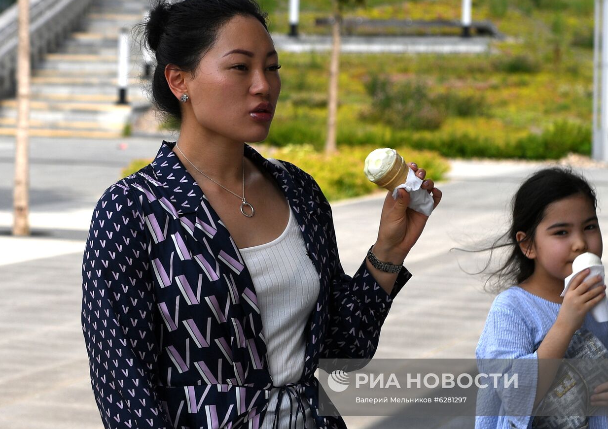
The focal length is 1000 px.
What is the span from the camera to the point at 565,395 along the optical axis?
2428 millimetres

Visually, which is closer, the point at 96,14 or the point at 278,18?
the point at 96,14

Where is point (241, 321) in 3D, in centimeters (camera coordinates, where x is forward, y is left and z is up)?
(200, 13, -21)

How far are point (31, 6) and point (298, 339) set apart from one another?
3035 cm

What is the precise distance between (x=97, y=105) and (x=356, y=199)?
49.2ft

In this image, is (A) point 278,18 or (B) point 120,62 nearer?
(B) point 120,62

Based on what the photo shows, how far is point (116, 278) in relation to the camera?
6.28 feet

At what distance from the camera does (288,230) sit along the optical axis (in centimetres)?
220

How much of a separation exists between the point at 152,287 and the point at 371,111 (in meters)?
25.5

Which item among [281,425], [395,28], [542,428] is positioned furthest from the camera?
[395,28]

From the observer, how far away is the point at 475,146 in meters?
23.1

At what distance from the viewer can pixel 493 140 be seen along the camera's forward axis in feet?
77.8

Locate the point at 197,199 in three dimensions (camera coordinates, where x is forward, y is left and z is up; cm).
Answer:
(205, 22, 3)

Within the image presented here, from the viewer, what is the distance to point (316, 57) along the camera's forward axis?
34.6 metres

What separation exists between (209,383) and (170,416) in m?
0.10

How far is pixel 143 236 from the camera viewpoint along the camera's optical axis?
1952mm

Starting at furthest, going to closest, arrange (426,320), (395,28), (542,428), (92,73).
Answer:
(395,28), (92,73), (426,320), (542,428)

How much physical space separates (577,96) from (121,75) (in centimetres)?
1331

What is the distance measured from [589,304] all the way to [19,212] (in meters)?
9.26

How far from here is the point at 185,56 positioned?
6.95 feet

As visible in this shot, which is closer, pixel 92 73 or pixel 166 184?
pixel 166 184

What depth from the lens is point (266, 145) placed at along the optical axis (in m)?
24.4

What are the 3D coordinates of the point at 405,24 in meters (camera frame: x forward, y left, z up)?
(39.30, -4.00, 7.49)
